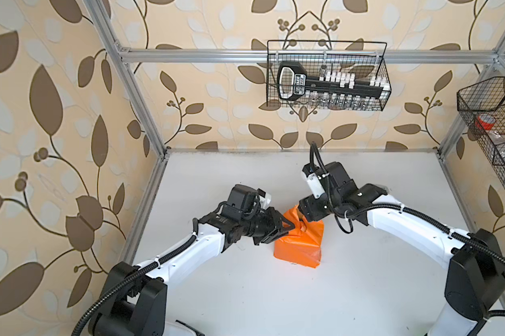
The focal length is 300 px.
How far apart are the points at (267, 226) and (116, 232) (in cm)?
56.1
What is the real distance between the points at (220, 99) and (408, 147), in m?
0.795
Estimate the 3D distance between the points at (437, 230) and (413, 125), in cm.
75.9
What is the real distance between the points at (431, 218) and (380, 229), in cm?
10.6
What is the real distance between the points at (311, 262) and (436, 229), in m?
0.443
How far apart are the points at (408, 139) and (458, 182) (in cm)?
25.9
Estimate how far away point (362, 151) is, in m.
1.239
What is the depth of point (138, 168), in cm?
106.9
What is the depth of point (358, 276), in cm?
89.6
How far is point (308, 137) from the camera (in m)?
1.214
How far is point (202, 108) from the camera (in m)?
1.111
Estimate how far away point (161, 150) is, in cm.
125.0
